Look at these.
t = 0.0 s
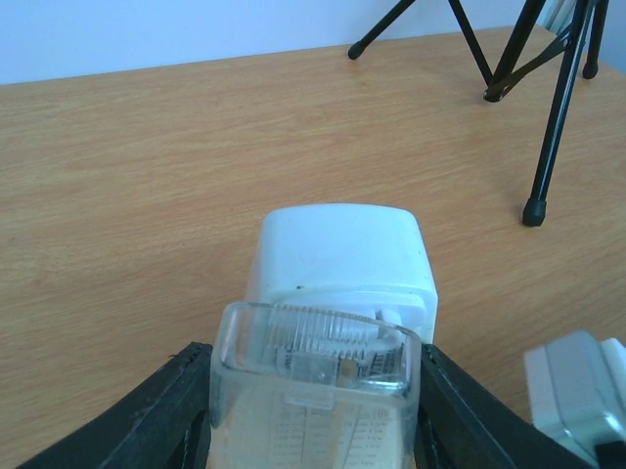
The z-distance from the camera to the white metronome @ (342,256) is 0.087 meters.
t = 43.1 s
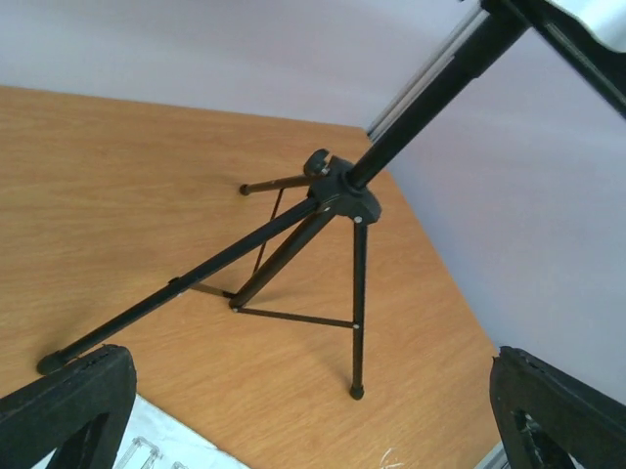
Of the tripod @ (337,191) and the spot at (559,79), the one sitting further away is the spot at (559,79).
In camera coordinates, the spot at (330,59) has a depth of 0.707 meters.
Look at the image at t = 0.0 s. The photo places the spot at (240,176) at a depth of 0.387 meters.
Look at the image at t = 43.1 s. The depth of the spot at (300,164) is 0.743 meters.
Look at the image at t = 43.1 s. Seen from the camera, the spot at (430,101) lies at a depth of 0.249 meters.
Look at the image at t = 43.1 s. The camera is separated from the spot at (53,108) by 0.521 meters.
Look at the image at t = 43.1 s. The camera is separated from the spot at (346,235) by 0.702 meters.
